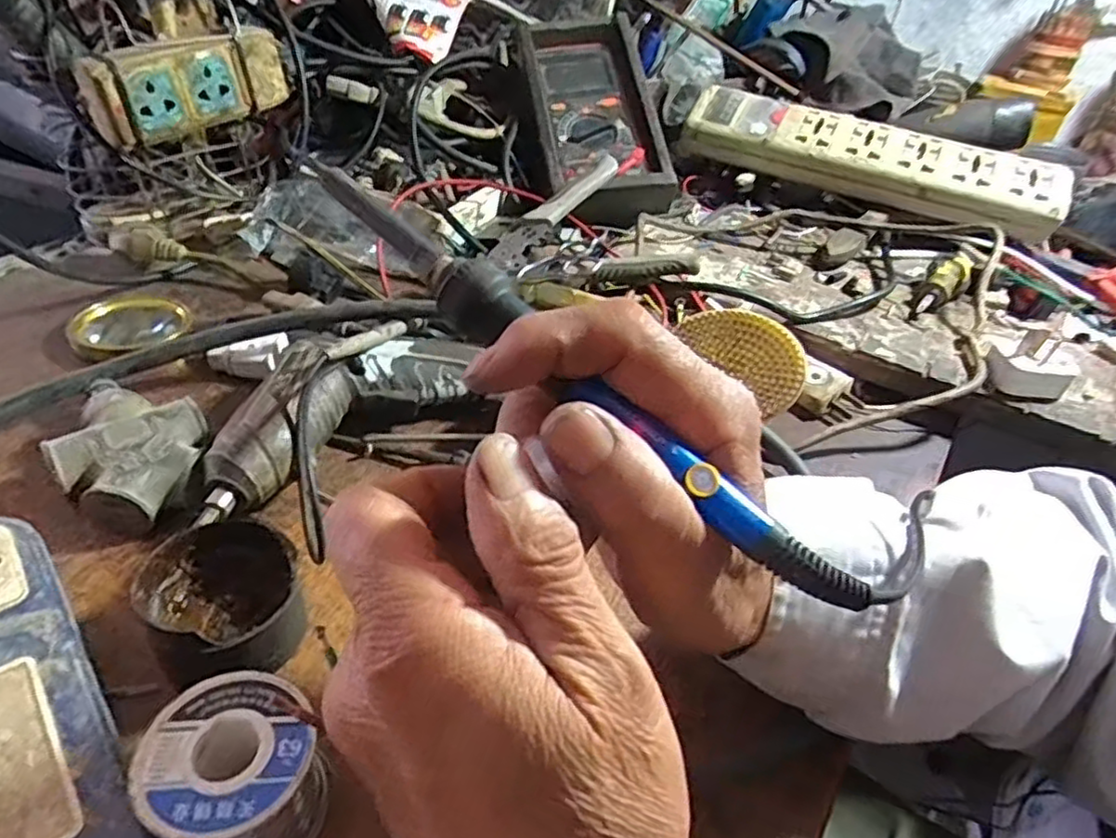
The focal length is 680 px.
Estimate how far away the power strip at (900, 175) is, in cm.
64.8
